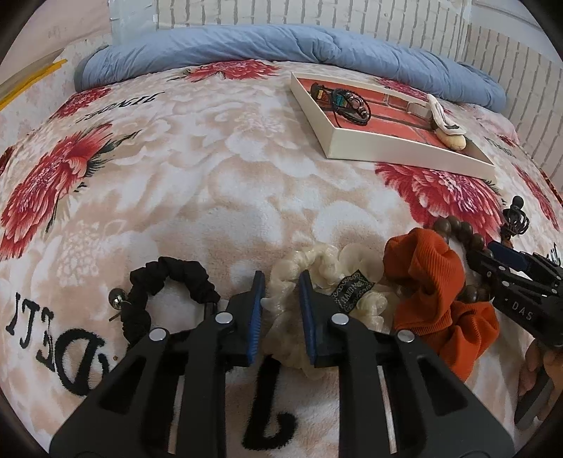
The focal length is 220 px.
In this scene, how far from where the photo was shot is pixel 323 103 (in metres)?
0.301

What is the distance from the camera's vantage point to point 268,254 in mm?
134

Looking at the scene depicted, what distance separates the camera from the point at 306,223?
0.152 meters

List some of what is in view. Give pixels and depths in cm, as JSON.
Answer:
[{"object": "orange scrunchie", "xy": [436, 282], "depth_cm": 7.4}, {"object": "small silver ball earring", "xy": [116, 299], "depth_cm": 9.4}, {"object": "rolled blue quilt", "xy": [246, 49], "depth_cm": 51.7}, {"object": "cream ruffled scrunchie", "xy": [352, 261], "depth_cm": 13.6}]

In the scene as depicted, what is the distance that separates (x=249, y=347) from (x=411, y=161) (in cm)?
24.6

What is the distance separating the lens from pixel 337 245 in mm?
144

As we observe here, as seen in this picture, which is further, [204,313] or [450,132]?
[450,132]

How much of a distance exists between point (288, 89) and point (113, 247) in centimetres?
36.8

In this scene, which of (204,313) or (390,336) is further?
(204,313)

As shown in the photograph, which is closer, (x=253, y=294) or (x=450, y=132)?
(x=253, y=294)

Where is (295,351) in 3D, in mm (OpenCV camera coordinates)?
(7, 61, 93)

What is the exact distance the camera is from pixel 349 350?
0.058 m

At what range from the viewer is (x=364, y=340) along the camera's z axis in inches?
2.43

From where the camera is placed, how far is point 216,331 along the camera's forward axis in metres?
0.067

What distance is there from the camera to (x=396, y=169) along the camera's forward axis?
0.681 feet

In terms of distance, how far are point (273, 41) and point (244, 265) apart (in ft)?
2.343

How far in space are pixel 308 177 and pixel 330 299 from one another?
11.9cm

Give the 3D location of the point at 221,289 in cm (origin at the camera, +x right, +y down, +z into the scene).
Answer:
(-3.4, 3.7, 11.6)
